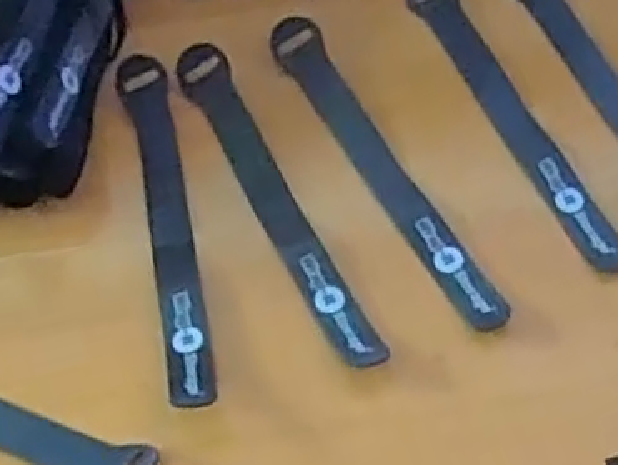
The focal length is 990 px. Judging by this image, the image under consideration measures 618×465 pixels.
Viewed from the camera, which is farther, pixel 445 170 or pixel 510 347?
pixel 445 170

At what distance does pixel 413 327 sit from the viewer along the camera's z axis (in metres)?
0.437

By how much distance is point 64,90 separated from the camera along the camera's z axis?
48.7cm

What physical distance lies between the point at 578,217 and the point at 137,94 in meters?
0.231

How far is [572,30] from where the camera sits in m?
0.532

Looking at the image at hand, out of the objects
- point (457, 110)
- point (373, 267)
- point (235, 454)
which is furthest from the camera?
point (457, 110)

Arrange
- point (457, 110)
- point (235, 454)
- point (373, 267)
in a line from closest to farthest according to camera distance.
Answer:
point (235, 454)
point (373, 267)
point (457, 110)

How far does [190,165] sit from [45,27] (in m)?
0.097

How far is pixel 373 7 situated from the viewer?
548 millimetres

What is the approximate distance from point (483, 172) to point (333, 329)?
112 mm

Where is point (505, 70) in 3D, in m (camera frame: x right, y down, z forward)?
(0.104, -0.085, 0.521)

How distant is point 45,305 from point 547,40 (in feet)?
0.958

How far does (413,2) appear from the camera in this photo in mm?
555

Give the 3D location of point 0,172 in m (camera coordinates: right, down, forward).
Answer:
(-0.140, -0.027, 0.461)

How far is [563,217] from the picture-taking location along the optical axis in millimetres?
463

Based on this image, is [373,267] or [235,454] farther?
[373,267]

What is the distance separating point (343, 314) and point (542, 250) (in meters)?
0.097

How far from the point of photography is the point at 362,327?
1.414ft

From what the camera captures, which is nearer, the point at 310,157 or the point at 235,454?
the point at 235,454

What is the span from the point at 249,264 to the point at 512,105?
0.158 metres

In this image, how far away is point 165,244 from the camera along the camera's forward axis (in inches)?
18.57

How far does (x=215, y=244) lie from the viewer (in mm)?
470

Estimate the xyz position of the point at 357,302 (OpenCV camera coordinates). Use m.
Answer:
(0.022, 0.031, 0.445)
